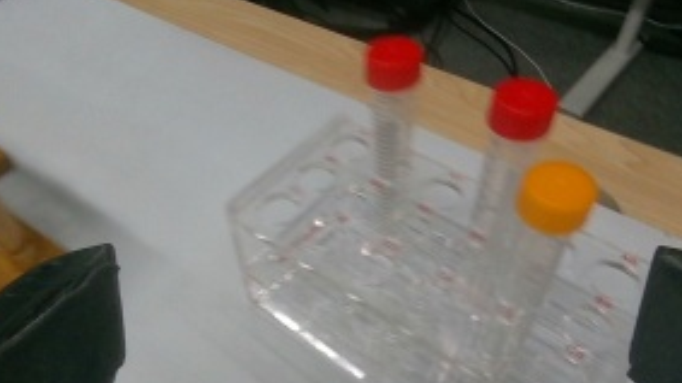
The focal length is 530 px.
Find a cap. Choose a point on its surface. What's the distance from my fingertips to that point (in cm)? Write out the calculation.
Where the fingertips would meet: at (363, 265), depth ≈ 11.2 cm
Cap: at (557, 184), depth ≈ 14.7 cm
Forward = object depth - fingertip depth = 14.7 - 11.2 = 3.5 cm
Right of the fingertips ≈ 5.8 cm
Down from the fingertips ≈ -2.1 cm
Straight-line distance = √(forward² + right² + down²) = √(3.5² + 5.8² + (-2.1)²) = 7.1 cm
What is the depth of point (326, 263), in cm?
19.8
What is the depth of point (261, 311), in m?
0.27
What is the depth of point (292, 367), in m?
0.25
